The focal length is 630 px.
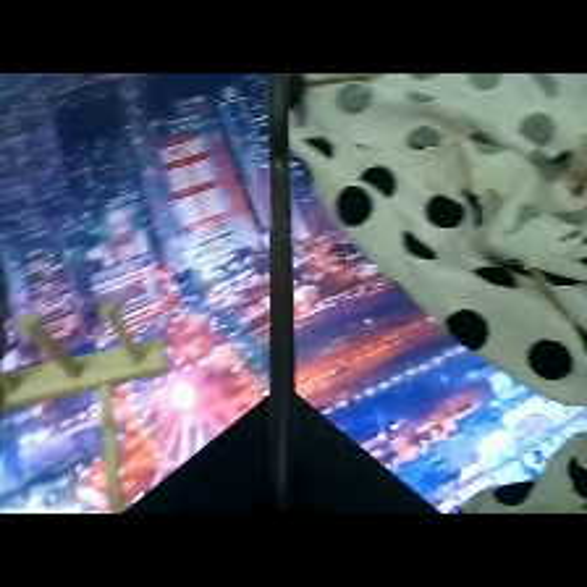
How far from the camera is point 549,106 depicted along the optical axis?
488mm

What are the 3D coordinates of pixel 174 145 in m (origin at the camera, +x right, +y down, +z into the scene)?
(-0.075, -0.119, 0.471)

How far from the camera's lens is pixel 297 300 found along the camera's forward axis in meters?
0.422

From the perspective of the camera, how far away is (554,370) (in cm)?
39.7

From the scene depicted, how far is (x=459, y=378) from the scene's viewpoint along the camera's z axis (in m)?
0.402

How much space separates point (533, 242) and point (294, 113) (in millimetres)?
198

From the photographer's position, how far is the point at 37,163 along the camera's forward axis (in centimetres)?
46.4

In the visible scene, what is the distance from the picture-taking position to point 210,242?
0.440 m

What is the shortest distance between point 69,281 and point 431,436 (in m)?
0.258

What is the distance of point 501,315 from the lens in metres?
0.407

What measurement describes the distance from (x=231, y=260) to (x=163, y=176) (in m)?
0.086

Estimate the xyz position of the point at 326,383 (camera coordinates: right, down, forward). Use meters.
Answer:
(0.033, 0.050, 0.400)

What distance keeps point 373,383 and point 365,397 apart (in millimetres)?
10

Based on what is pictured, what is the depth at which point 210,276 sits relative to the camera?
1.409 feet

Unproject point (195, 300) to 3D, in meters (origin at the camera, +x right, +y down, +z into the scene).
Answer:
(-0.053, -0.003, 0.423)

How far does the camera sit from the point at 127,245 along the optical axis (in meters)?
0.438

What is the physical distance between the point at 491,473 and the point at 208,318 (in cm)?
20.1

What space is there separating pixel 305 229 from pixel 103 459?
0.203 m
